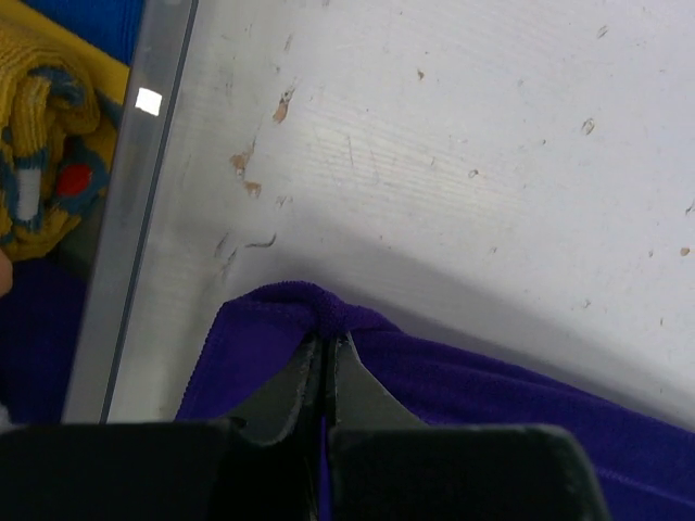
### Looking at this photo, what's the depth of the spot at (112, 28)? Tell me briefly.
Maybe 14.4 centimetres.

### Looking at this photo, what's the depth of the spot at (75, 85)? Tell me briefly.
Maybe 14.2 centimetres.

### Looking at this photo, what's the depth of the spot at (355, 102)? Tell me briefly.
Maybe 20.4 centimetres.

